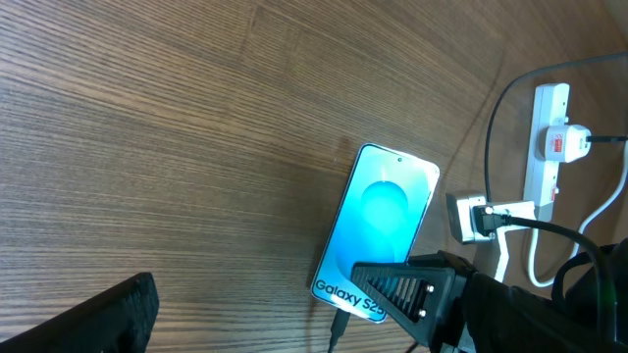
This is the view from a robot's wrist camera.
**Question:** L/R offset to the phone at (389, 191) from the tips?
(1) 0.07 m left
(2) 0.07 m right
**Answer:** (2) 0.07 m right

